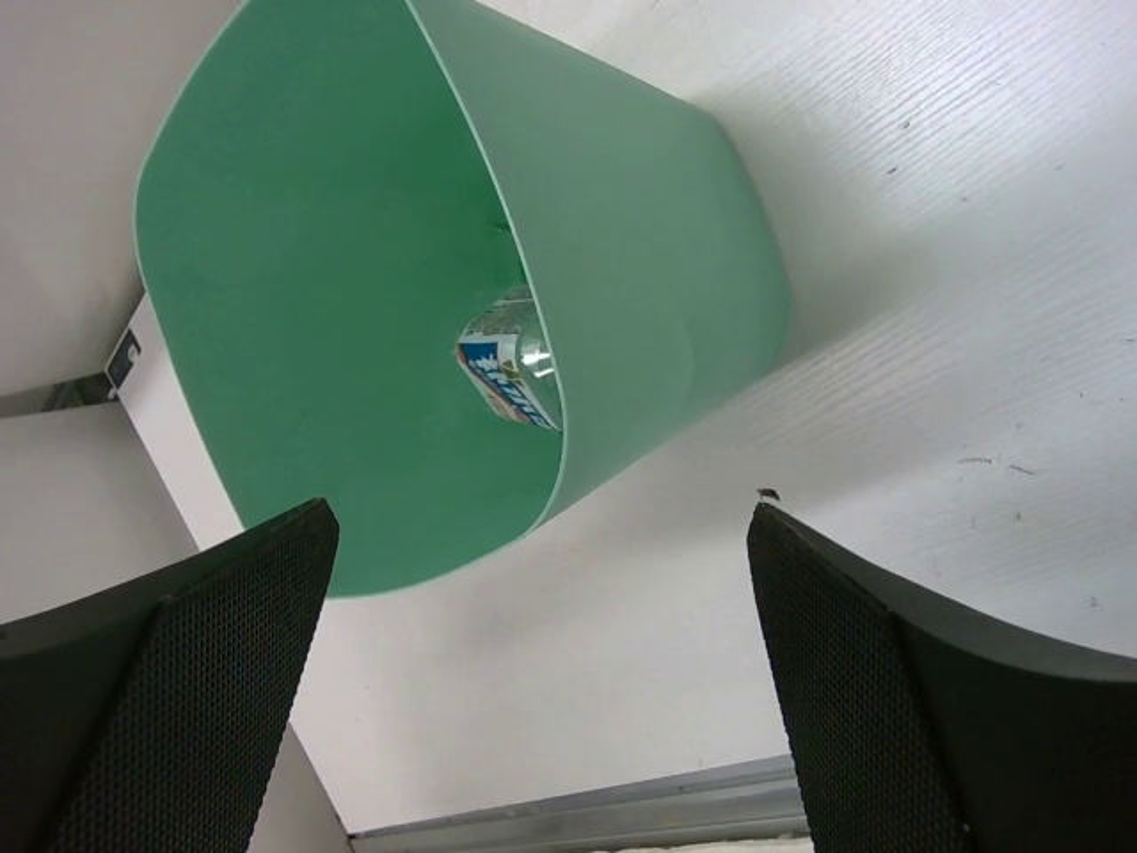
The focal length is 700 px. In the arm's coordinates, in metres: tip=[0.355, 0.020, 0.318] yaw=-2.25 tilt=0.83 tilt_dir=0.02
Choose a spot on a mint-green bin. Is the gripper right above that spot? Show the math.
Mint-green bin: pixel (345, 155)
Where the gripper would land: (869, 342)
Error right in the picture ≈ -0.207 m
Error up in the picture ≈ 0.092 m
Picture right, in the arm's axes = (cos(yaw), sin(yaw)) = (cos(-2.25), sin(-2.25)) = (-0.628, -0.778)
Picture up, in the arm's axes = (-sin(yaw), cos(yaw)) = (0.778, -0.628)
Move = error right × picture right + error up × picture up = -0.207 × (-0.628, -0.778) + 0.092 × (0.778, -0.628) = (0.202, 0.103) m
Target = tip + move = (0.355, 0.020) + (0.202, 0.103) = (0.557, 0.123) m
Length of the move = √(0.202² + 0.103²) = 0.227 m
Lined up (within 0.02 m)? 0.227 ≥ 0.02, so no
